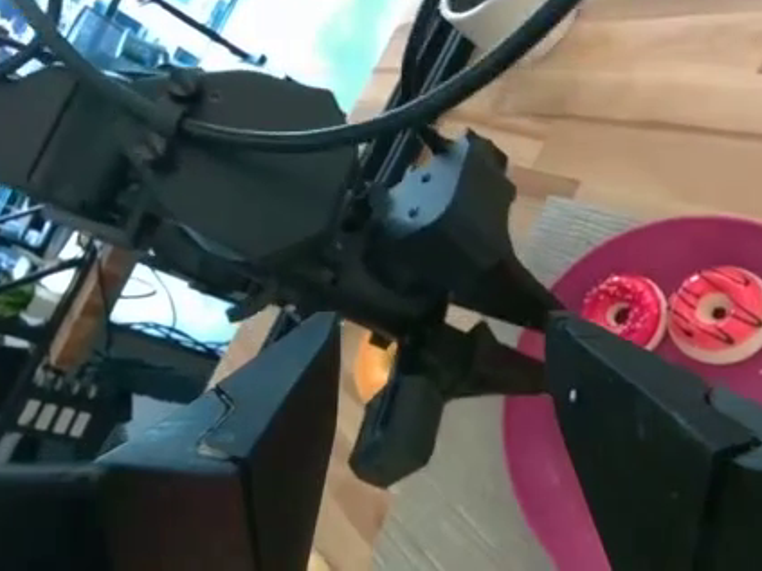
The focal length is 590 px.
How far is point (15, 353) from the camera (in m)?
1.52
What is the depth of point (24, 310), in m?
1.52
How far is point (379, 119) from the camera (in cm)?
17.6
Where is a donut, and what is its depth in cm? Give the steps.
Pixel: (723, 312)
Edges: (722, 267), (722, 364)
Span in the image = 364 - 267 = 97 px
True span ≈ 4.8 cm
Distance = focal length · true span / span in the image = 590 · 4.8 / 97 = 29.2 cm
